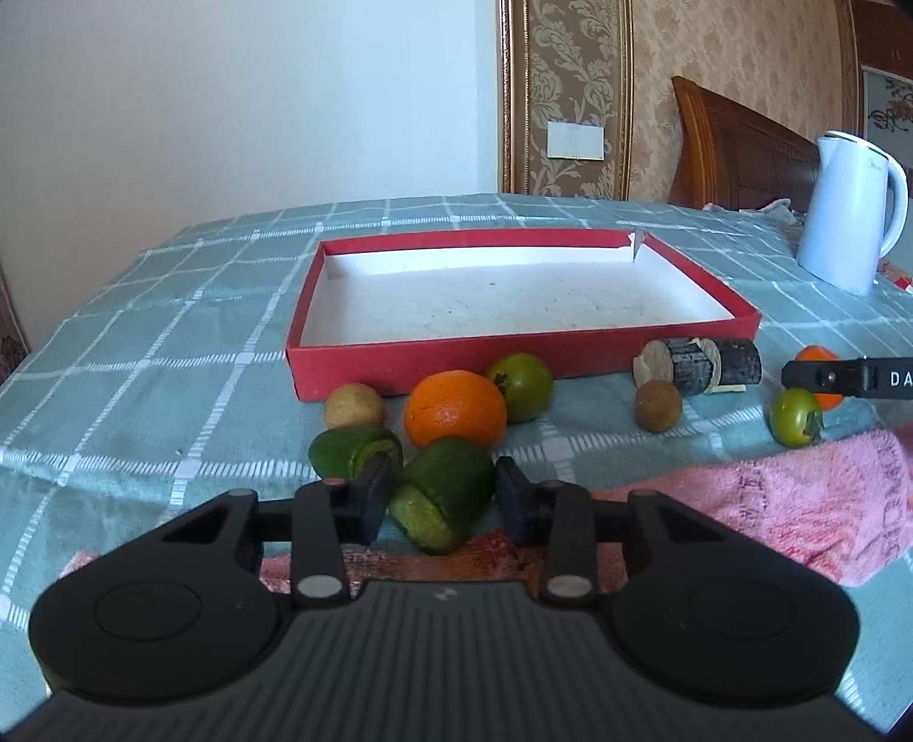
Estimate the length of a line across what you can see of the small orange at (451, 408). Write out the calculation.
True size ≈ 4.1 cm
Edges: (405, 406), (506, 411)
Size in the image = √((506 - 405)² + (411 - 406)²) = 101 px
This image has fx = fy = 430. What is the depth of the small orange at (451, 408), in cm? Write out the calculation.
Distance from the camera = focal length · true size / size in the image = 430 · 4.1 / 101 = 17.5 cm
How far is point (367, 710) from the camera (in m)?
0.036
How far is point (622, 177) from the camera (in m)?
0.980
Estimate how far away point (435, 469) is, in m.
0.135
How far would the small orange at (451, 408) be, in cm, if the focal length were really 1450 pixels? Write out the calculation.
Distance from the camera = focal length · true size / size in the image = 1450 · 4.1 / 101 = 58.9 cm
